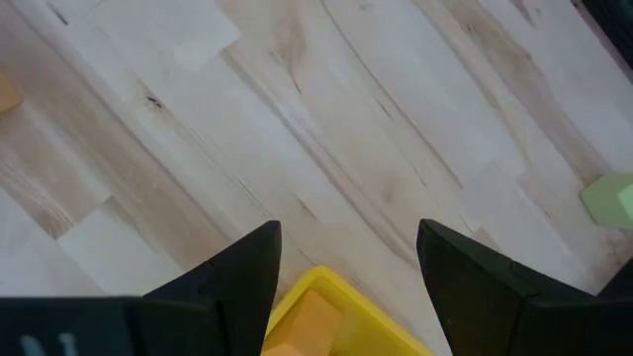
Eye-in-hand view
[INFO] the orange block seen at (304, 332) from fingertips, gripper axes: 0.021 m to the left, 0.099 m down, 0.053 m forward
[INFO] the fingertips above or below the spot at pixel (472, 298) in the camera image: above
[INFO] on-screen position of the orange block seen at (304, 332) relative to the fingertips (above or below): below
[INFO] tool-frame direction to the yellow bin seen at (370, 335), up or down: down
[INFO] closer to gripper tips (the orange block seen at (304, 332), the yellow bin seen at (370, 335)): the orange block
